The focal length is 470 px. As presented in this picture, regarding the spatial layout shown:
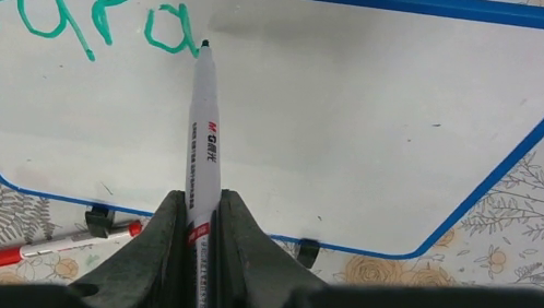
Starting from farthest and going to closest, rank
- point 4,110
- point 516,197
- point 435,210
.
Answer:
point 516,197 → point 435,210 → point 4,110

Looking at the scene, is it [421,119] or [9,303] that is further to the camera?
[421,119]

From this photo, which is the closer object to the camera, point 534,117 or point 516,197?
point 534,117

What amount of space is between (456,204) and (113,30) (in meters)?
0.198

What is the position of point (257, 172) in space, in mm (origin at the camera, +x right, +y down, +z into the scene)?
(-9, 10, 264)

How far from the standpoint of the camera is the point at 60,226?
35.7 cm

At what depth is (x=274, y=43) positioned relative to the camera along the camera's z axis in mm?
182

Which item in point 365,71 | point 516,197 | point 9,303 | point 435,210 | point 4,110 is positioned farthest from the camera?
point 516,197

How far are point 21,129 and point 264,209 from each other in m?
0.155

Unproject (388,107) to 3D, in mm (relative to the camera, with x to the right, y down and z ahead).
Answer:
(48, -20, 208)

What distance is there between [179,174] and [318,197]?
83 millimetres

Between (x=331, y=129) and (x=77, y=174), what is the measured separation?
0.562ft

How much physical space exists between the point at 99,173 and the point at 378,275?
0.217 metres

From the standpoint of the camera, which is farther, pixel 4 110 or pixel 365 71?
pixel 4 110

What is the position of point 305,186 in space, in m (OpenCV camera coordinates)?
(0.018, 0.018, 0.271)

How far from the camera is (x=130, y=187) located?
0.993 feet

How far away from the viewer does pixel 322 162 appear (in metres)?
0.249

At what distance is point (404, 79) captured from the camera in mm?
194

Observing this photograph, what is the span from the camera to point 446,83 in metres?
0.194

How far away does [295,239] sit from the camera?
334 millimetres

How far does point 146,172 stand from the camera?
0.283m

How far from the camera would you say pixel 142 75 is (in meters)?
0.207

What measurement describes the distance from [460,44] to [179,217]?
0.120 meters
